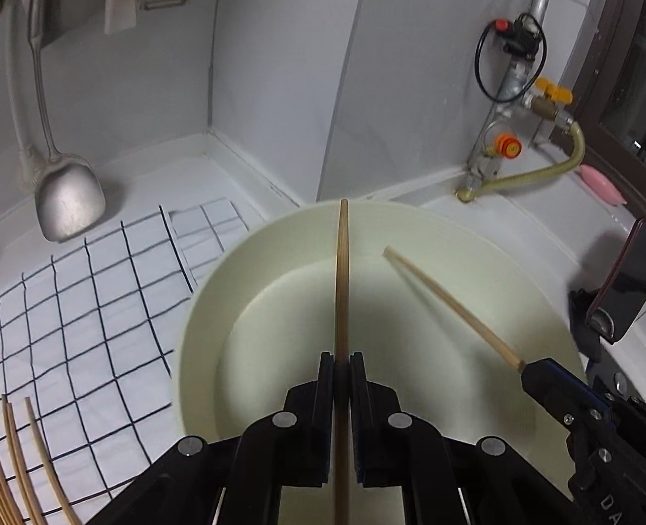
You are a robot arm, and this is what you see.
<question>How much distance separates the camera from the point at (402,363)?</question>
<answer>21.7 centimeters</answer>
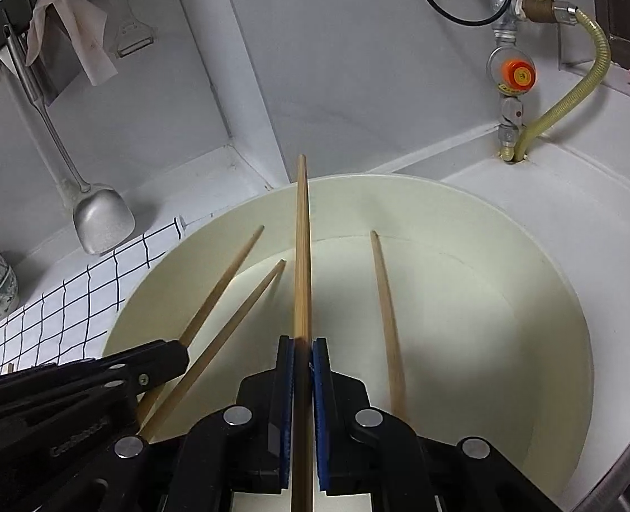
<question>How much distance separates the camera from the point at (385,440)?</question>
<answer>6.8 centimeters</answer>
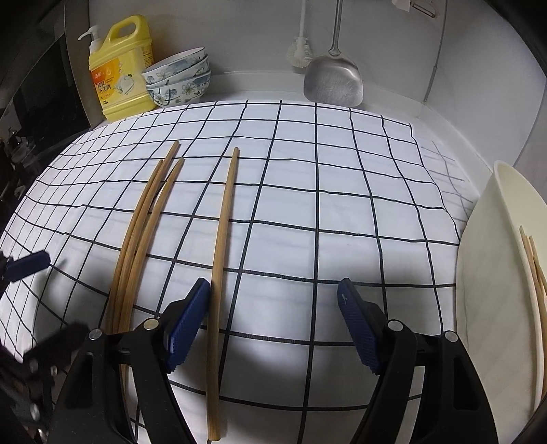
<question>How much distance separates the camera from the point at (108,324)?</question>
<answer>9.8 centimeters</answer>
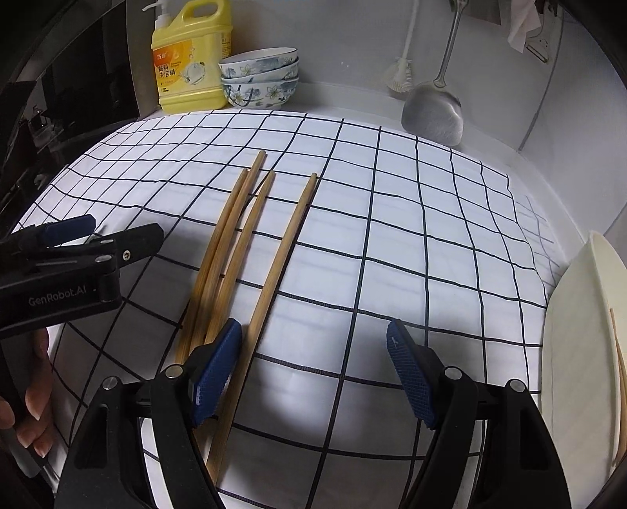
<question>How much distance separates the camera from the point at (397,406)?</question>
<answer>10.5 centimeters</answer>
